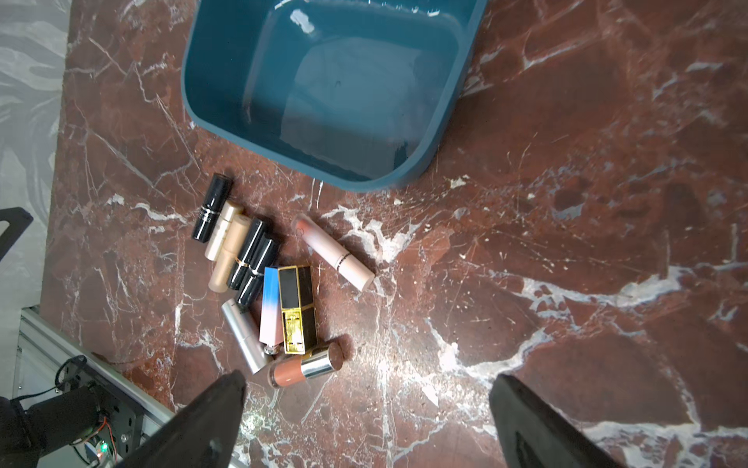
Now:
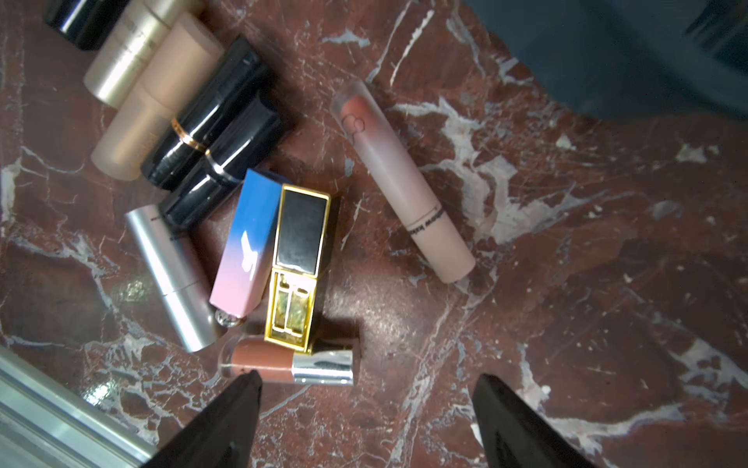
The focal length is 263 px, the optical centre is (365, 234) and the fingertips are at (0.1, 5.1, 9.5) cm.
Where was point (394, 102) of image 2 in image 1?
[321, 214]
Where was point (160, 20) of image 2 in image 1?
[228, 221]
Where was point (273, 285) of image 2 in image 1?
[283, 320]
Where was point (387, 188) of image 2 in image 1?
[321, 253]
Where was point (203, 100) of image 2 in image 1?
[245, 245]
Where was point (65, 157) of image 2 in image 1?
[199, 292]
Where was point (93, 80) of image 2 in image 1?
[207, 253]
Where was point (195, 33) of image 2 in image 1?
[239, 221]
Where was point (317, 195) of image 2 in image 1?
[291, 267]
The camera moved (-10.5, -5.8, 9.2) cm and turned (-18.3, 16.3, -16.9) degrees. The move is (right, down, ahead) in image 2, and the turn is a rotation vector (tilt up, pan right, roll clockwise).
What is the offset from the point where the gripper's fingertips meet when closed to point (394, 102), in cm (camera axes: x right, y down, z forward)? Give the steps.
In image 1: (321, 214)
Lens distortion: small
Without the rotation = (321, 214) rotated by (18.3, -16.3, 16.9) degrees = (254, 91)
Parallax in x = 254 − 394 = -140 px
Pixels from centre = 254 − 365 = -111 px
Depth = (focal length × move right − pixels from centre × move ahead) ÷ parallax = (263 × (-10.5) − (-111) × 9.2) ÷ (-140) = (-2761.5 − (-1021.2)) ÷ (-140) = -1740.3 ÷ (-140) = 12.4 cm
Right of the camera ≈ 1.4 cm
Down from the camera ≈ -5.8 cm
From the fingertips = (right, down, depth) − fingertips = (1.4, -5.8, 12.4) − (0.1, 5.1, 9.5) = (1.3, -10.9, 2.9) cm
Between the fingers? no
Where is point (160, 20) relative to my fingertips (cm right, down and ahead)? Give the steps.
In image 1: (228, 221)
Lens distortion: small
Without the rotation = (228, 221) rotated by (18.3, -16.3, 16.9) degrees = (118, 49)
Parallax in x = 118 − 160 = -42 px
Pixels from centre = 118 − 365 = -247 px
Depth = (focal length × move right − pixels from centre × move ahead) ÷ parallax = (263 × (-10.5) − (-247) × 9.2) ÷ (-42) = (-2761.5 − (-2272.4)) ÷ (-42) = -489.1 ÷ (-42) = 11.6 cm
Right of the camera ≈ -9.0 cm
Down from the camera ≈ -8.8 cm
From the fingertips = (right, down, depth) − fingertips = (-9.0, -8.8, 11.6) − (0.1, 5.1, 9.5) = (-9.1, -13.9, 2.1) cm
Between the fingers? no
